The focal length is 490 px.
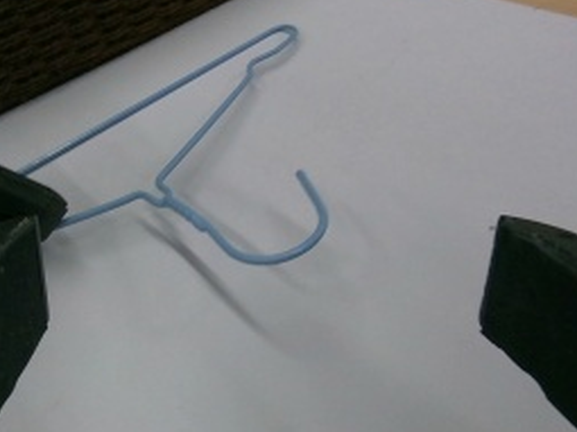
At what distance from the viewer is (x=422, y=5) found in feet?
1.351

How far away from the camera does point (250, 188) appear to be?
0.903ft

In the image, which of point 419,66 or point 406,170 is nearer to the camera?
point 406,170

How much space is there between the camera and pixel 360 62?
359 millimetres

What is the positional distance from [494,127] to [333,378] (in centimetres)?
18.5

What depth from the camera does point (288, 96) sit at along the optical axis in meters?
0.335

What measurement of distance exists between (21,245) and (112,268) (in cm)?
16.7

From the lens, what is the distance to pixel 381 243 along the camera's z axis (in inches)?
9.73

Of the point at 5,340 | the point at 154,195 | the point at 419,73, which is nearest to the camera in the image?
the point at 5,340

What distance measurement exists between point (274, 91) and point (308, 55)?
0.051 metres

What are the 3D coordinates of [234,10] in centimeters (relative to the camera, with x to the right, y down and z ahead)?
(-4.9, -18.3, 42.9)

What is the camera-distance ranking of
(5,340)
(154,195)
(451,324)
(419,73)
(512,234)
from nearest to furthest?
(5,340), (512,234), (451,324), (154,195), (419,73)

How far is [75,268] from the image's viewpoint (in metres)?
0.240

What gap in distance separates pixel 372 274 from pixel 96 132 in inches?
8.01

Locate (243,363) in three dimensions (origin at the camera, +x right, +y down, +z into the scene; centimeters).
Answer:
(-1.9, 6.1, 20.5)

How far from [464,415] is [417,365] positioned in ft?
0.076

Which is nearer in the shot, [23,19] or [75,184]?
[75,184]

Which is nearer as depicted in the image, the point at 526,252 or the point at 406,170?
the point at 526,252

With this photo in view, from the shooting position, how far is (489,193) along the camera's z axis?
0.268 metres

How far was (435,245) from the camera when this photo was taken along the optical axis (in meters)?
0.245

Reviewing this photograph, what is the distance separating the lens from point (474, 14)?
0.396 m

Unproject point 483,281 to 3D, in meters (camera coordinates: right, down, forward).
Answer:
(0.084, 0.029, 0.231)

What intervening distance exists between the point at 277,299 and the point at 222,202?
6.9 cm
